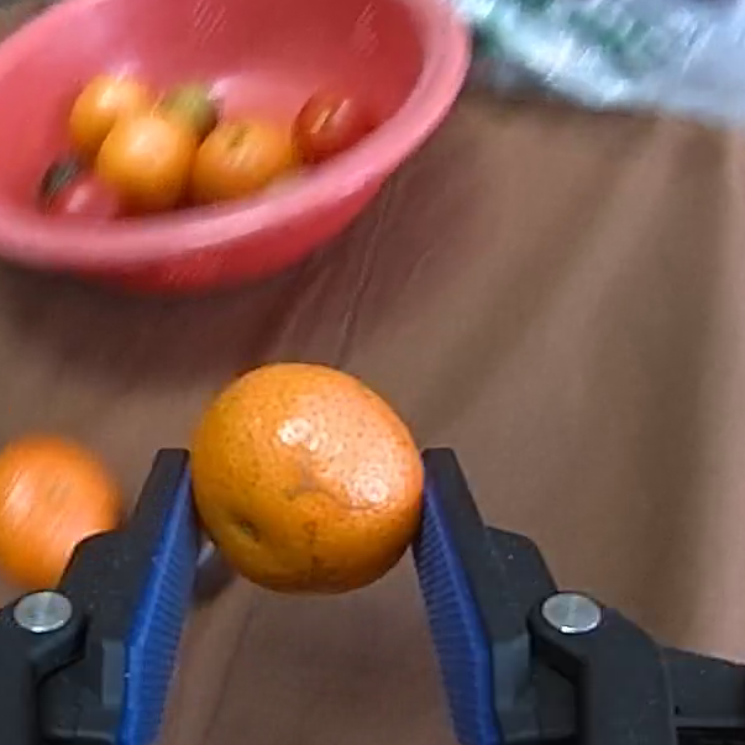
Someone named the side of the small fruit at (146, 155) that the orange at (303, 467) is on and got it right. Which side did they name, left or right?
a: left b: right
b
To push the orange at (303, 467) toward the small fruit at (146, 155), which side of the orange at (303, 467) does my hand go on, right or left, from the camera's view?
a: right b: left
a
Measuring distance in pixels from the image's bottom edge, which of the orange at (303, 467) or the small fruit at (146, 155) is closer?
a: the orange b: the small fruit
a
